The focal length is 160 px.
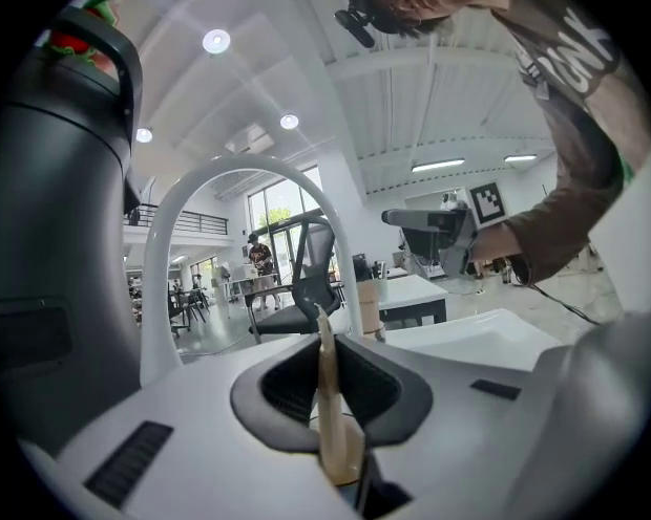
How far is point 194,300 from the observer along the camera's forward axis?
271.6cm

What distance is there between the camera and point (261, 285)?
2.615 m

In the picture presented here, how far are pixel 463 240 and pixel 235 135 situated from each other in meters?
6.105

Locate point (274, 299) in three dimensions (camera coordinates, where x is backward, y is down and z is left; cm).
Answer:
(-346.4, 90.1, 115.9)

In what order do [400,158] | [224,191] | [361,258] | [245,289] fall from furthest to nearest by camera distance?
1. [224,191]
2. [361,258]
3. [245,289]
4. [400,158]

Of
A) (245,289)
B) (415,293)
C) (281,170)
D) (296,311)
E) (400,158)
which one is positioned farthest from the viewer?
(245,289)

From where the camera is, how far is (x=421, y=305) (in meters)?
0.715

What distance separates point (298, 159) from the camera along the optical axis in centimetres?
472.1

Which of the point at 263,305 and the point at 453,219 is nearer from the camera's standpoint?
the point at 453,219

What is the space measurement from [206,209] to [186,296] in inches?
163.90

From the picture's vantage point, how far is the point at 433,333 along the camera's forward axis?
0.386m

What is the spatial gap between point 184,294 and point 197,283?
3245mm

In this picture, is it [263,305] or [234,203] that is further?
[234,203]

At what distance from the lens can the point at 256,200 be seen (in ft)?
18.749

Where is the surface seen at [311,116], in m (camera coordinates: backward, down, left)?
(-3.427, -3.904, 0.379)

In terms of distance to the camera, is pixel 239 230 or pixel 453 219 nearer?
pixel 453 219

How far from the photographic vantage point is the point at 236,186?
5.291 m

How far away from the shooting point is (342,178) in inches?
177.51

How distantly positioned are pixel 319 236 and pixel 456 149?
3.766 meters

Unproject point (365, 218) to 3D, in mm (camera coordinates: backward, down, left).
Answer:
(-4435, -1203, -1171)

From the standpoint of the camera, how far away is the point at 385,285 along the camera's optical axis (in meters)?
0.820

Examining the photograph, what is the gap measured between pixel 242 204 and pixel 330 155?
392.1cm

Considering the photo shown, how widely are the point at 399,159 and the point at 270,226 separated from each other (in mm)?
4571
